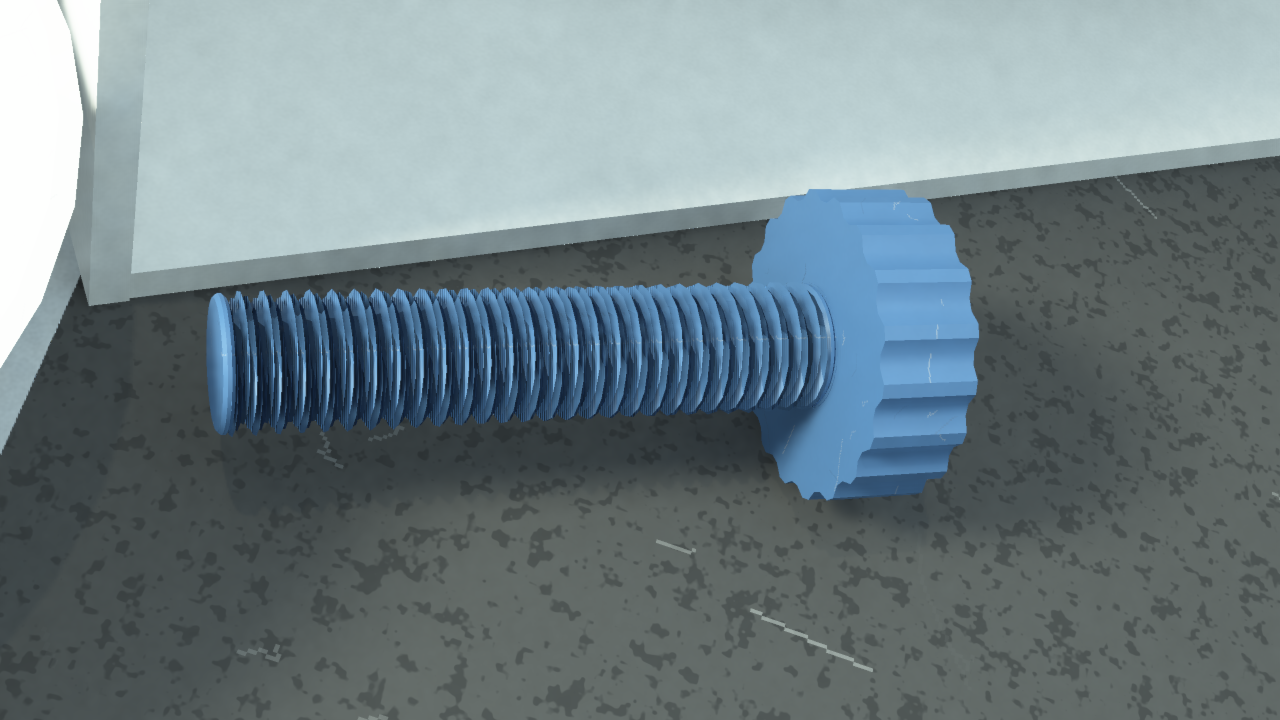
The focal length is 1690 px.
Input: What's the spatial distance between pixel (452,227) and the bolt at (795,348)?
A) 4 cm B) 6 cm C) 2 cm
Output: B) 6 cm
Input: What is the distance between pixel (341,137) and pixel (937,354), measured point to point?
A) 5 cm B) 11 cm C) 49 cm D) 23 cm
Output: B) 11 cm
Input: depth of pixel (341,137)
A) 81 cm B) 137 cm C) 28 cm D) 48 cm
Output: C) 28 cm
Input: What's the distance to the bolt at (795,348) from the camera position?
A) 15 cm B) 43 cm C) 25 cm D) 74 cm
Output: C) 25 cm
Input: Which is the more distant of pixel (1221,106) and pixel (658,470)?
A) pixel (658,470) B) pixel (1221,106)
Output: B) pixel (1221,106)
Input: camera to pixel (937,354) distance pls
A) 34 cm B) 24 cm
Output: B) 24 cm
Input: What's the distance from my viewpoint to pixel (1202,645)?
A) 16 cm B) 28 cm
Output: B) 28 cm
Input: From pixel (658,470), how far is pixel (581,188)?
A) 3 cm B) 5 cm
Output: B) 5 cm
